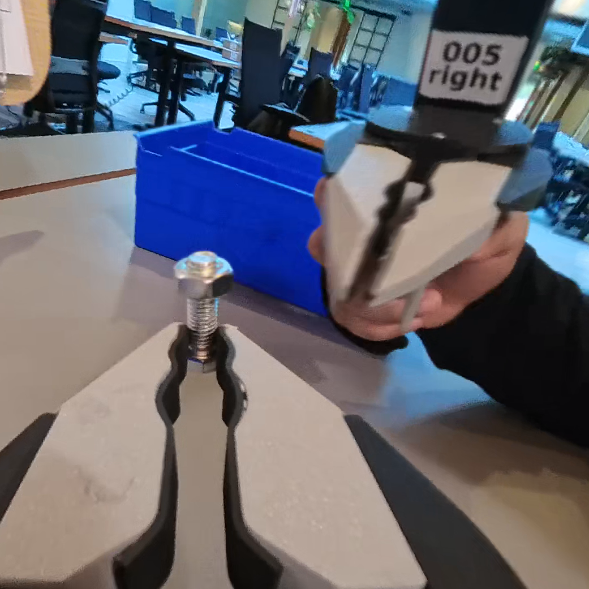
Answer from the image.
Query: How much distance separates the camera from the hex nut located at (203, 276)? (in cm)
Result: 12.9 cm.
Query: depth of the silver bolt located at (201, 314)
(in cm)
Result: 13.5 cm.
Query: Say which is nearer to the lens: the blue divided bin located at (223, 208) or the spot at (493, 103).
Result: The spot at (493, 103).
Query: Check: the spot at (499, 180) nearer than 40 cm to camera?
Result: Yes.
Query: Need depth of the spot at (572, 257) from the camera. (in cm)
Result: 514.0 cm.
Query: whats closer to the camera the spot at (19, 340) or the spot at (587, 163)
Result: The spot at (19, 340).
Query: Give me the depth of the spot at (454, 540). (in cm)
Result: 7.1 cm.
